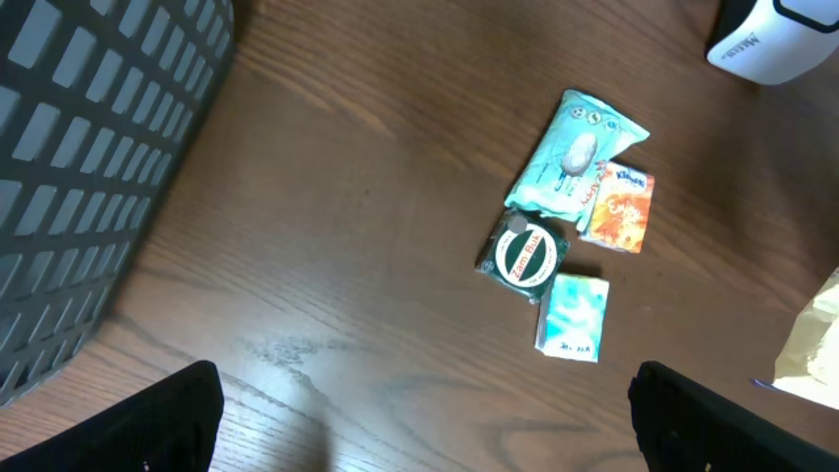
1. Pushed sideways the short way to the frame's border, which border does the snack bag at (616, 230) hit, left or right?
Right.
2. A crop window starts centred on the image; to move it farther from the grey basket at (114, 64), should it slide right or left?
Right.
